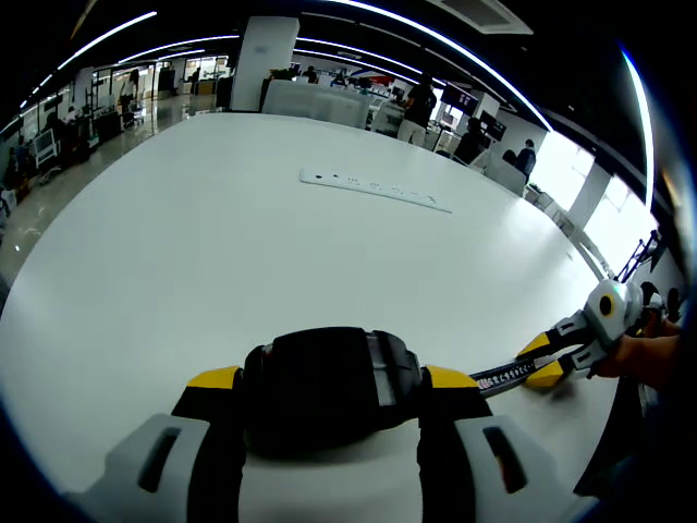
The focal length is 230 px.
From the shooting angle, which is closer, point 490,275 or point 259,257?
point 259,257

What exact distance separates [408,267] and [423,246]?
58mm

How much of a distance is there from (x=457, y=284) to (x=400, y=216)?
137 mm

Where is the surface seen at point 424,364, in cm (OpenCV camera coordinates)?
(6.7, 8.2, 17.1)

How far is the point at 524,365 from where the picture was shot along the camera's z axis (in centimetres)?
17.3

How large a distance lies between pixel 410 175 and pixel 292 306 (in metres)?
0.460

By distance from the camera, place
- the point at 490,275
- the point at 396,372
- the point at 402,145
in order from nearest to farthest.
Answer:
1. the point at 396,372
2. the point at 490,275
3. the point at 402,145

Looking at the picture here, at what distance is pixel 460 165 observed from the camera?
94.5 centimetres

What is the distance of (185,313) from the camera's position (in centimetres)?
14.6

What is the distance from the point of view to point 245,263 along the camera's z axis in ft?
0.648

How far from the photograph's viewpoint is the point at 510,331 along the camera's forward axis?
0.733ft

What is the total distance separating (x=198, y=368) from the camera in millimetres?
122

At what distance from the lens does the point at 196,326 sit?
142mm

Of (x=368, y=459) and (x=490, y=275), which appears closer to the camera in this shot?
(x=368, y=459)

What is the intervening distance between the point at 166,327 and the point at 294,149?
1.402 feet

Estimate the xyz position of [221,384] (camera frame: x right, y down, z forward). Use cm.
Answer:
(-5.3, 5.1, 8.1)

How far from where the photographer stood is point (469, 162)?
2.234 meters

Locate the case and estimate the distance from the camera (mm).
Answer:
(326,381), 72 mm
